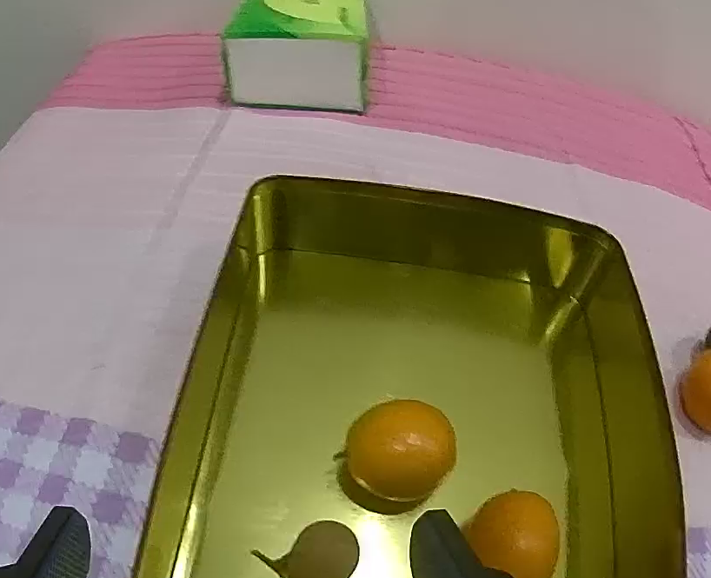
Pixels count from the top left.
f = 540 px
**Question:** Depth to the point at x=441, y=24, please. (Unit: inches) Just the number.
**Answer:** 16.9

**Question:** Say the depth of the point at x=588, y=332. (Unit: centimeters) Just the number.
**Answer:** 25.1

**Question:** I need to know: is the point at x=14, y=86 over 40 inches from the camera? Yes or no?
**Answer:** no

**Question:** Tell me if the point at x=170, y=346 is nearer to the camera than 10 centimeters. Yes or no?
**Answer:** no

